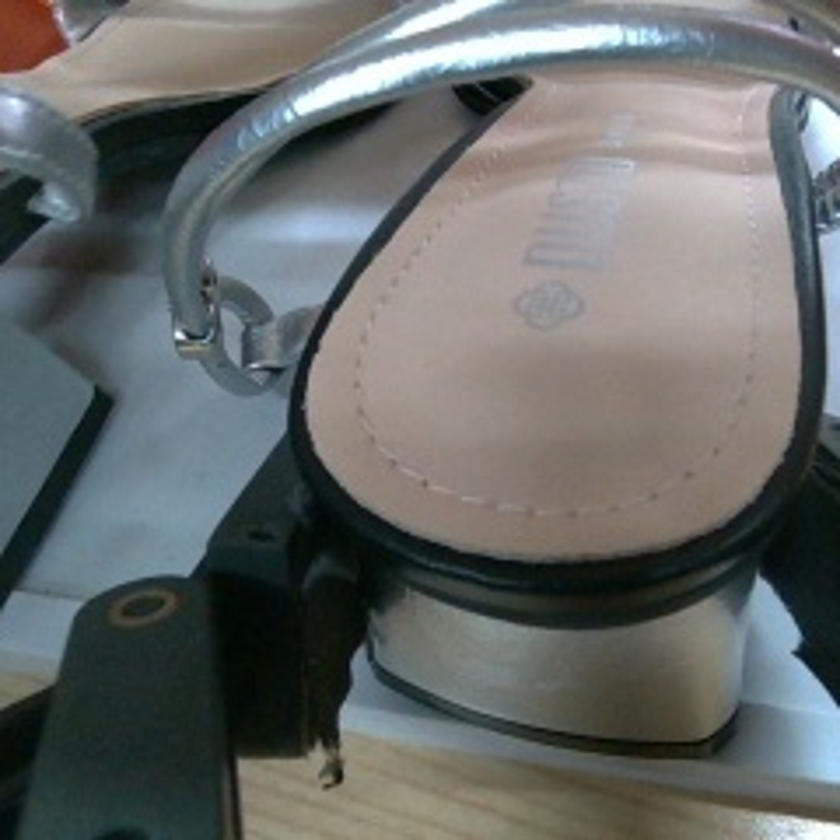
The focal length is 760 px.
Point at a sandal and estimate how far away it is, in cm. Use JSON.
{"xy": [558, 383], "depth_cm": 7.3}
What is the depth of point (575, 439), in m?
0.069
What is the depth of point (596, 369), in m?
0.073
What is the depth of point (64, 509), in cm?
13.4
